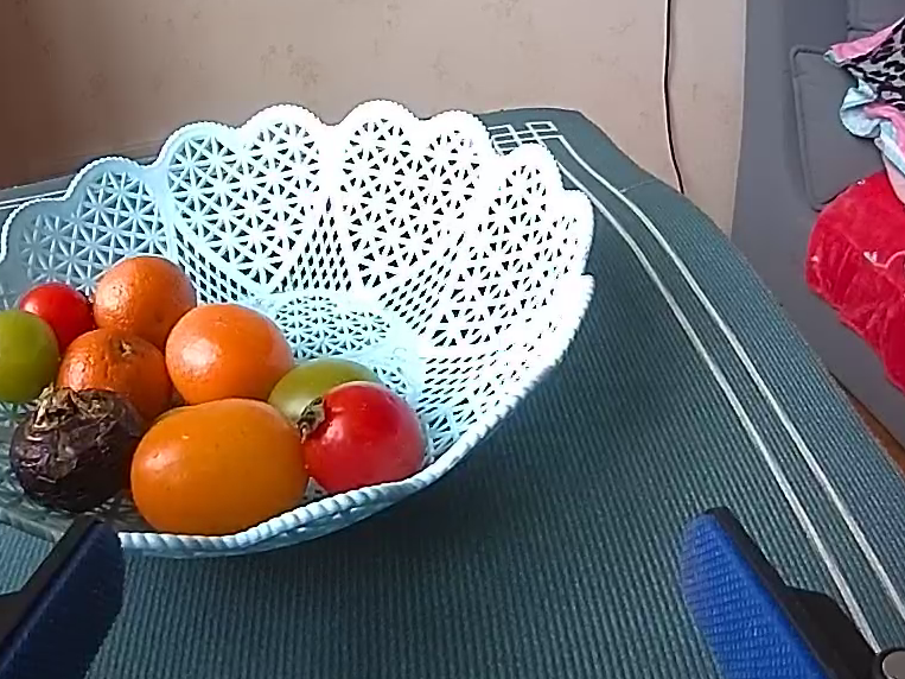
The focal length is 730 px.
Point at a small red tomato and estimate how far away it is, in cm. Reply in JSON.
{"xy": [359, 433], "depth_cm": 16.6}
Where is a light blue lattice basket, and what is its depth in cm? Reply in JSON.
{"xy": [399, 246], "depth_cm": 28.5}
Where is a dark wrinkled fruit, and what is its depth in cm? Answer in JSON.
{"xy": [69, 455], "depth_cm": 17.0}
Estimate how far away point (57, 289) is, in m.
0.24
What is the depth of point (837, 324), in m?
1.27
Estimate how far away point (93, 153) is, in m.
1.35
